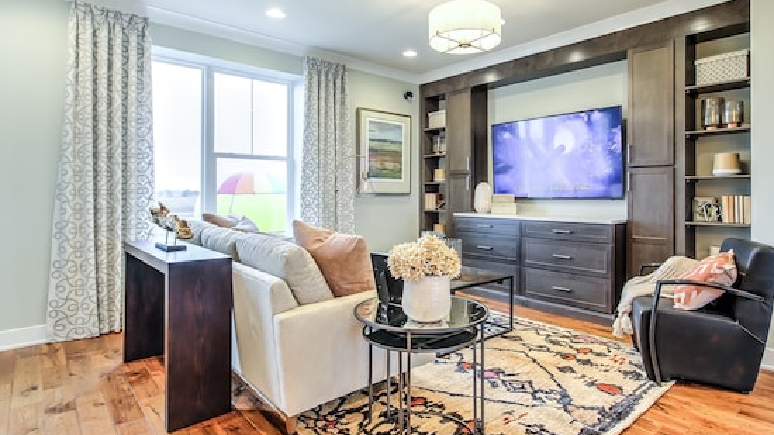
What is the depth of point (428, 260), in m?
1.830
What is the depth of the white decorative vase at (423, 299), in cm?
185.4
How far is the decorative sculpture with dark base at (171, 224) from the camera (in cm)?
262.5
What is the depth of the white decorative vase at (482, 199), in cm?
503.5
